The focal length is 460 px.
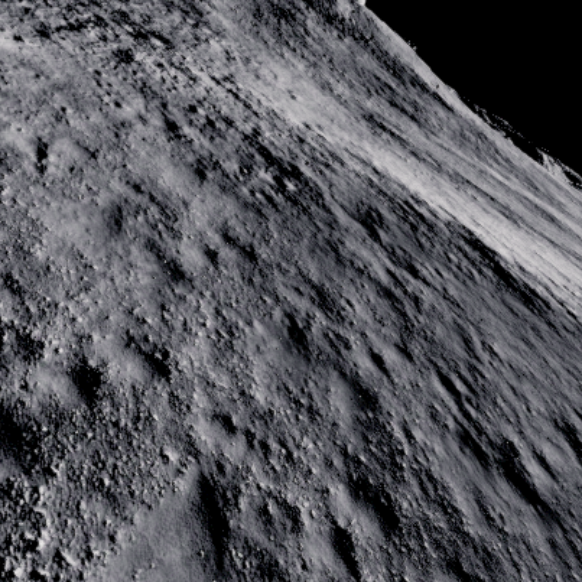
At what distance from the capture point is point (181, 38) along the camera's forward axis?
27.4m

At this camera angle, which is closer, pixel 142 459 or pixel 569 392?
pixel 142 459

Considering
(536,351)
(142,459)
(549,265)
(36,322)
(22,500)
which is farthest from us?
(549,265)

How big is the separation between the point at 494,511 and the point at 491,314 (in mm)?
7630

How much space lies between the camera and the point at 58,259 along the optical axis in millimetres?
7290

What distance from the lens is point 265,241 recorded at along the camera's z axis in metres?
11.0

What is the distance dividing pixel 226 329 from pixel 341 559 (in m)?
3.97

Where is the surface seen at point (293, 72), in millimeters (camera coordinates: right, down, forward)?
(159, -17986, 39071)

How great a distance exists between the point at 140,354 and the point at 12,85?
8156 millimetres

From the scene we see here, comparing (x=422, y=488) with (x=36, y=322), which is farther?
(x=422, y=488)

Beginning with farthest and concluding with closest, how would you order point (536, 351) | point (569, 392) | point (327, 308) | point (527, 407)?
point (536, 351) > point (569, 392) > point (527, 407) > point (327, 308)

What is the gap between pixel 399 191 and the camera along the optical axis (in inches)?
844

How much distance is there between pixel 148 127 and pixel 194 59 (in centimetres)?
1350

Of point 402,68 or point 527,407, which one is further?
point 402,68

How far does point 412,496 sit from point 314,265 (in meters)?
5.74

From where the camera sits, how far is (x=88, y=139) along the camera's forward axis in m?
10.6

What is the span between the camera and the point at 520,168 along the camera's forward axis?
224ft

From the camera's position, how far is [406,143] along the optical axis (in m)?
39.4

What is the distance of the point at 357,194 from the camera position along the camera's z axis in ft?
57.5

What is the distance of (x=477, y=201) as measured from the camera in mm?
32197

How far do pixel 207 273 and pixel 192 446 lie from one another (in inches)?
149

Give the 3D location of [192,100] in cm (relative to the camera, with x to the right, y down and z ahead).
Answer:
(-360, -691, 1697)

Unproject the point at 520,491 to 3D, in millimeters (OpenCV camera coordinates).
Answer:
(4344, 3819, 8816)
